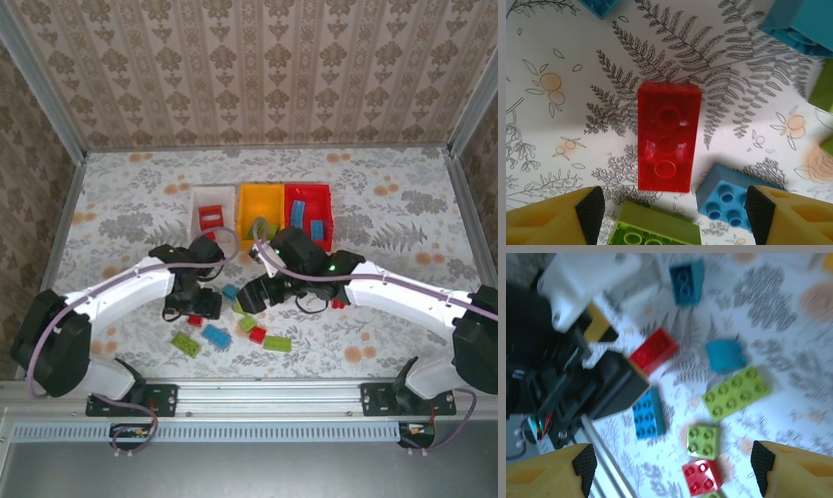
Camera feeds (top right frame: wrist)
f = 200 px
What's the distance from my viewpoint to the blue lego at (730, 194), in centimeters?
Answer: about 12.2 centimeters
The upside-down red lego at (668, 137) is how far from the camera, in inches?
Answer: about 4.3 inches
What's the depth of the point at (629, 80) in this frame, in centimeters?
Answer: about 11.9 centimeters
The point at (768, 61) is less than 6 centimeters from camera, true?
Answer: no
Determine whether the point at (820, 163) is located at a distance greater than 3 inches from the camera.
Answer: yes
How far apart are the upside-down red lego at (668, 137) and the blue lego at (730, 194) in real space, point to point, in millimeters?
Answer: about 54 millimeters
